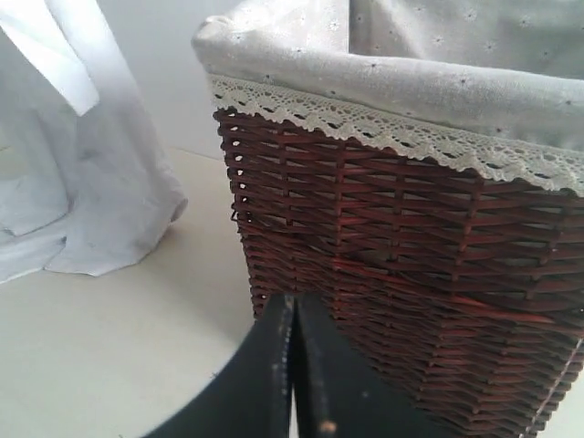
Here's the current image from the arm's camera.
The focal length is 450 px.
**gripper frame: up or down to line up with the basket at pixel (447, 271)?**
Down.

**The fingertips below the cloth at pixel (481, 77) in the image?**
Yes.

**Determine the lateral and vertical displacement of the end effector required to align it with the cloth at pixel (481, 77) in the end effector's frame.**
Right: 94 millimeters, then up: 52 millimeters.

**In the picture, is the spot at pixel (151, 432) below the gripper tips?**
Yes.

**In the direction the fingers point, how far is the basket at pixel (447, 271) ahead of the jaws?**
About 156 millimeters.

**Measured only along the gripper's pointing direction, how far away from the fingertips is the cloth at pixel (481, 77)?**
About 127 millimeters.

